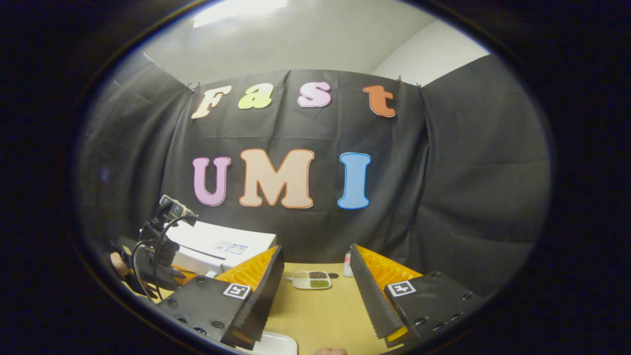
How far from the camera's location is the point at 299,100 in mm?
816

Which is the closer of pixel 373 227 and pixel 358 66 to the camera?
pixel 373 227

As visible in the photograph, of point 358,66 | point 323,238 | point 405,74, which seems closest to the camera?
point 323,238

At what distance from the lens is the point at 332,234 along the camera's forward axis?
29.76 inches

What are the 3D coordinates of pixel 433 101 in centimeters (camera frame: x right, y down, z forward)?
(72.6, -55.8, 65.8)

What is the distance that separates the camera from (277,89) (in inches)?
32.32

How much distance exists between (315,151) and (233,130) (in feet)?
1.619

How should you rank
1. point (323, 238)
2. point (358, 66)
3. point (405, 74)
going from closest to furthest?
point (323, 238)
point (405, 74)
point (358, 66)

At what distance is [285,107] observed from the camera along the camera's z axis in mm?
808

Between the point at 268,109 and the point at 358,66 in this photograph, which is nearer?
the point at 268,109

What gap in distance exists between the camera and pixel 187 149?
728 millimetres

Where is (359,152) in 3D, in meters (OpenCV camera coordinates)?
(0.223, -0.167, 0.787)

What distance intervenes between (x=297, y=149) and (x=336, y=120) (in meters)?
0.285

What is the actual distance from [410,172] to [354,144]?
1.200ft

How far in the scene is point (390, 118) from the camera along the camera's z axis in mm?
805

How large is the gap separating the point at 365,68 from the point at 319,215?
8.014 ft

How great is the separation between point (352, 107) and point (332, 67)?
174.4 cm

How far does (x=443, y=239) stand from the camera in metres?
0.528

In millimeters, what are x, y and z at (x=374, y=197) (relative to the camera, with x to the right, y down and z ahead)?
(300, 98, 779)

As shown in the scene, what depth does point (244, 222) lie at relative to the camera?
742 mm

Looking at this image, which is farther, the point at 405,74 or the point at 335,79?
the point at 405,74

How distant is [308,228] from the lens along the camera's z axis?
754mm

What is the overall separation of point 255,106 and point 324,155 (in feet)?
1.784
